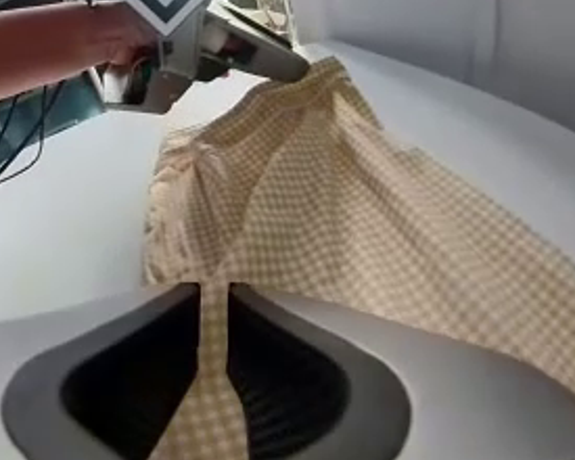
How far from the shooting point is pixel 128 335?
0.075 metres

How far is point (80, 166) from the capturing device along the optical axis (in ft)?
1.104

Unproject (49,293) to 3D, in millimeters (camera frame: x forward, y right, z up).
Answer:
(203, -173, -59)

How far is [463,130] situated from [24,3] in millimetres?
5283

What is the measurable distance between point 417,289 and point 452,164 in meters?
0.119

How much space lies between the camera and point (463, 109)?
0.933ft

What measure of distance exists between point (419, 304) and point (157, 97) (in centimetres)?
23.8

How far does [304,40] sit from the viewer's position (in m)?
0.549

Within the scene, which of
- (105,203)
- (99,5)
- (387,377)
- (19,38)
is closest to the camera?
(387,377)

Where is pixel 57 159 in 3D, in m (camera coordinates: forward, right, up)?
(0.360, -0.318, 0.082)

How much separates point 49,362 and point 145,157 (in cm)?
31.0

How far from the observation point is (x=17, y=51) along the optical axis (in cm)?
13.5

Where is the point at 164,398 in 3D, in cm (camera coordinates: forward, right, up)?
(9.8, -3.7, -5.7)

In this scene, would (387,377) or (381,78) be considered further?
(381,78)

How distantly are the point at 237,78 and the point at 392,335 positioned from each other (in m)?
0.461

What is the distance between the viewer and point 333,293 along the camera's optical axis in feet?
0.545

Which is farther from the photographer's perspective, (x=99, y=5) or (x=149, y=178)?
(x=149, y=178)

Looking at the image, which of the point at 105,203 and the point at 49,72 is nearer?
the point at 49,72

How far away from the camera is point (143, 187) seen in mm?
286

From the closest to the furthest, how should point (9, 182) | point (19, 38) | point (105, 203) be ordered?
1. point (19, 38)
2. point (105, 203)
3. point (9, 182)

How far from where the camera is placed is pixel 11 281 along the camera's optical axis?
211mm

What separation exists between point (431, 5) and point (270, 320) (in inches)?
16.05

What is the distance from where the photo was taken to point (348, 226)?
19.2cm
